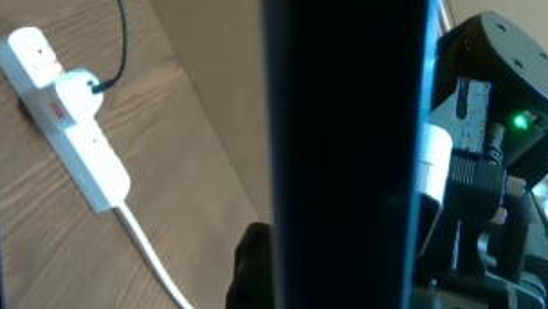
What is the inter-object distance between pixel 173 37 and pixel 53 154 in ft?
1.36

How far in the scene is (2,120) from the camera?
59.0cm

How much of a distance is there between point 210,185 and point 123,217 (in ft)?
0.84

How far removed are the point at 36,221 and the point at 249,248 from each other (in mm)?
434

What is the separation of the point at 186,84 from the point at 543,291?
31.17 inches

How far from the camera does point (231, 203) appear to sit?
1.01 meters

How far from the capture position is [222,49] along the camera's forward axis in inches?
39.28

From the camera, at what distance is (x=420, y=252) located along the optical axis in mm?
182

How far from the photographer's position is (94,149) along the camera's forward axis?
661 mm

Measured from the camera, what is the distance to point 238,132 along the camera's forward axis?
1.06 metres

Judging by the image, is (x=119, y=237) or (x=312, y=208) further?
(x=119, y=237)

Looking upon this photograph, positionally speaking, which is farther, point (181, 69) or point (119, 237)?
point (181, 69)

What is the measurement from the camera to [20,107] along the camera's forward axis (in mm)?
618

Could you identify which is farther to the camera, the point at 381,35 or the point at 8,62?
the point at 8,62

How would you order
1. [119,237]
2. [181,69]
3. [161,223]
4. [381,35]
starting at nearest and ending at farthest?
[381,35] < [119,237] < [161,223] < [181,69]

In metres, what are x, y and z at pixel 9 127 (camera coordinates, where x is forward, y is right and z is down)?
(0.596, -0.251, -0.026)

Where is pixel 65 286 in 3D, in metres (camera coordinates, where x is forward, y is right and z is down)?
(0.594, -0.198, 0.127)

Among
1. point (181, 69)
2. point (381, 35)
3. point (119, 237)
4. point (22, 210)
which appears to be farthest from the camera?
point (181, 69)

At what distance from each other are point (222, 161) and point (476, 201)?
2.867 feet

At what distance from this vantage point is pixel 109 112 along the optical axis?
760mm

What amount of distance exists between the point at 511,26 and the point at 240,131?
823 mm

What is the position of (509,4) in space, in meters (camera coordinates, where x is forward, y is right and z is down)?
(0.889, 0.374, -0.238)

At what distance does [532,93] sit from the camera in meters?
0.22
